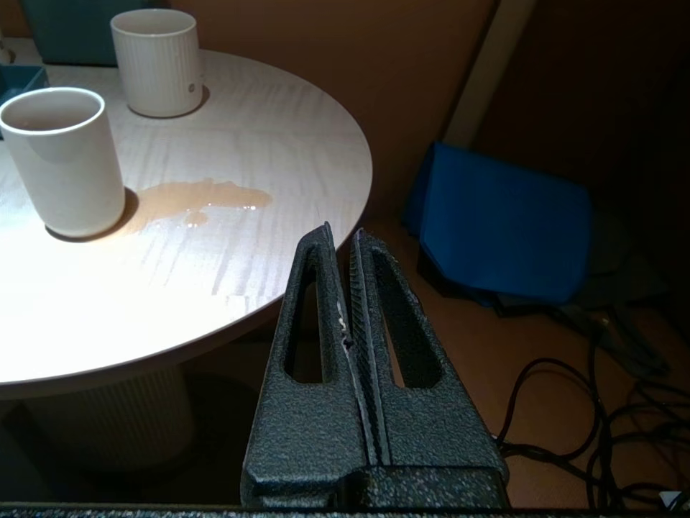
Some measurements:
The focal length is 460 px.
(1) Point to the smooth white cup, then give the depth in cm.
Solution: (60, 161), 30.6 cm
(2) Tell me how far into the scene the spilled puddle sits, measured from the camera.
Solution: The depth is 41.9 cm.
(3) Locate a ribbed white cup with one point.
Solution: (157, 62)
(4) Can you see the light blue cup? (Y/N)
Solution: N.
